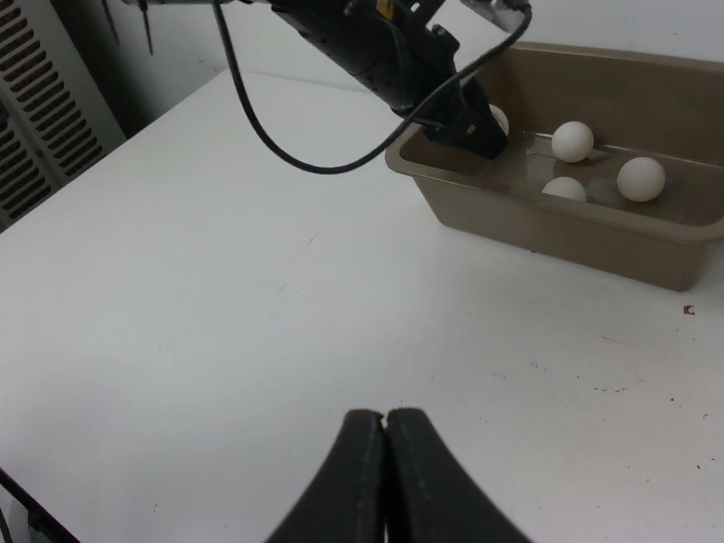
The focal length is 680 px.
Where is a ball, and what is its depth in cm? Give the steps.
Pixel: (643, 174)
Edges: (625, 164), (657, 196)
Span in pixels = √((657 - 625)² + (196 - 164)²) = 45 px
Physical span ≈ 4.0 cm
Depth = focal length · physical span / span in pixels = 680 · 4.0 / 45 = 60.4 cm
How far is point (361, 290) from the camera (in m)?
0.643
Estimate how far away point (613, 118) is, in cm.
67.9
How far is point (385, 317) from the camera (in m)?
0.611
